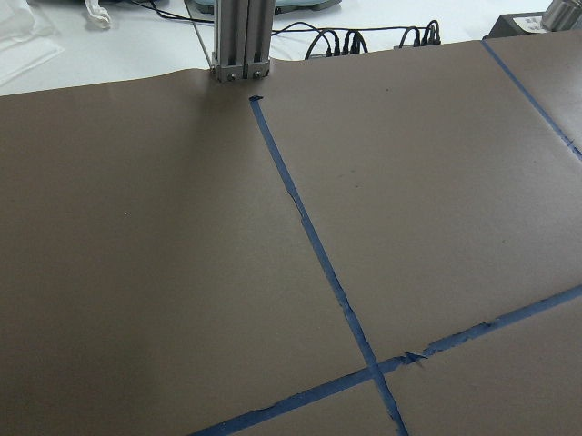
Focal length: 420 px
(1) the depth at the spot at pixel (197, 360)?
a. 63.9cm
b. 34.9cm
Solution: b
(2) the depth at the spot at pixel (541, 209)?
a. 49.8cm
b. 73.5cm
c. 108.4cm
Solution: a
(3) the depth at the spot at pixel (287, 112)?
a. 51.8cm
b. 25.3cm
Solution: a
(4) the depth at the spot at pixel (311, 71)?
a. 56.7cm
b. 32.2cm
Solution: a
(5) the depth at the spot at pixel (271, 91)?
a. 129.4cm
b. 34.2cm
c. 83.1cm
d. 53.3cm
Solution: d
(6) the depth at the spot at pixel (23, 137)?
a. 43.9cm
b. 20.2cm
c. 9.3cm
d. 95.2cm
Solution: a
